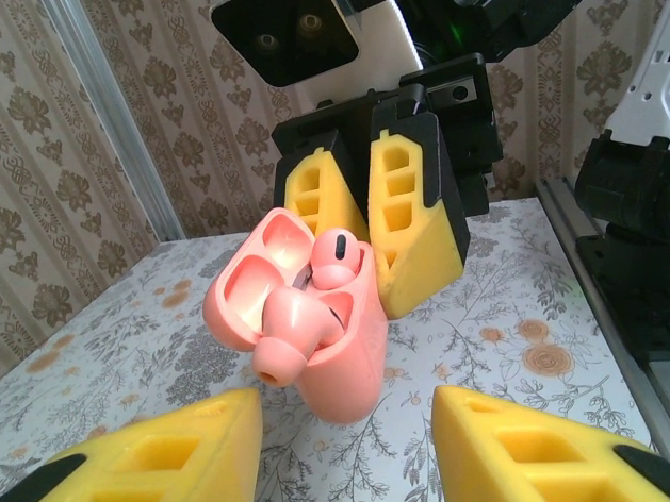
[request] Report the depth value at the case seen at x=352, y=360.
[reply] 9.8 centimetres.
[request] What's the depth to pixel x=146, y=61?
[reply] 73.6 centimetres.
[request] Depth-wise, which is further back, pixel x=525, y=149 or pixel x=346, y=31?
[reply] Pixel x=525, y=149.
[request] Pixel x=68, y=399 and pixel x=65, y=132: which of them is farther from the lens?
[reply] Pixel x=65, y=132.
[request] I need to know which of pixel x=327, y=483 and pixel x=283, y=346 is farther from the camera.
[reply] Pixel x=327, y=483.
